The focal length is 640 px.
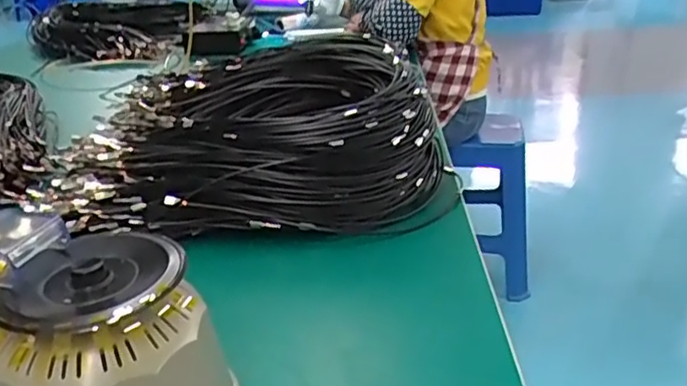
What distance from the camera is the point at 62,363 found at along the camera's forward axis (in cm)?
36.9

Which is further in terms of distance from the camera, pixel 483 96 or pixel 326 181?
pixel 483 96

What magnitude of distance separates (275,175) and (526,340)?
4.635ft

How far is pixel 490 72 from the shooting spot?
1.652 m

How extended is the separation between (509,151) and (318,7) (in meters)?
0.743

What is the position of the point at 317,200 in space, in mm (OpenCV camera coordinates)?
(-29, 8, 731)

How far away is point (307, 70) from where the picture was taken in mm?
937

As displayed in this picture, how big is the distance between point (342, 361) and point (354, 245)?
0.191 m

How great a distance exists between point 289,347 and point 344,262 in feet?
0.458

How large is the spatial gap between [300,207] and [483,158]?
1.302 meters

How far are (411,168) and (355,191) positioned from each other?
0.084 metres

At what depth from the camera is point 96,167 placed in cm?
77.3

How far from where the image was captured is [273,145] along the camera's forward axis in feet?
2.406

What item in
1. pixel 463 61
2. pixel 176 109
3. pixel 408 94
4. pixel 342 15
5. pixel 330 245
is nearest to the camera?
pixel 330 245

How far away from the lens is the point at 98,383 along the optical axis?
36.6 centimetres

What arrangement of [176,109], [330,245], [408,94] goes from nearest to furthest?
[330,245], [408,94], [176,109]

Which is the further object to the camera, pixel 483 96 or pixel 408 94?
pixel 483 96

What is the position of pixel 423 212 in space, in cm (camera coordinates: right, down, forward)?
(9.8, 2.4, 78.6)

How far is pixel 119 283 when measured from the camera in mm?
409

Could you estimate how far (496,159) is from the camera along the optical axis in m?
1.897

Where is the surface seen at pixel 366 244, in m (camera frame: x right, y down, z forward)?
(0.026, 0.058, 0.717)

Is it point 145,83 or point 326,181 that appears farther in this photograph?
point 145,83

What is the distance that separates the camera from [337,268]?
0.656 metres
